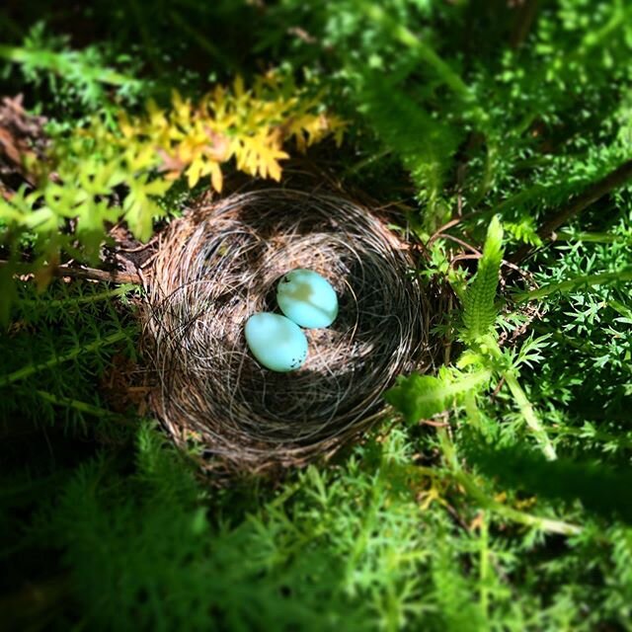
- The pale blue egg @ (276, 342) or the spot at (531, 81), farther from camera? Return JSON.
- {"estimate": "pale blue egg @ (276, 342)"}
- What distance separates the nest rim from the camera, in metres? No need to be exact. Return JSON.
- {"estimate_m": 0.27}
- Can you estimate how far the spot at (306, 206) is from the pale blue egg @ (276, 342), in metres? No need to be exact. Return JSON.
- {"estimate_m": 0.04}
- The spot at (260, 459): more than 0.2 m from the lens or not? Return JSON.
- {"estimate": true}
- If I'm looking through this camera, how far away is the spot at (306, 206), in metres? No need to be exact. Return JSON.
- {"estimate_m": 0.27}
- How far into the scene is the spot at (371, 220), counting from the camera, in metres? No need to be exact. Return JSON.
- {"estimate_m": 0.27}
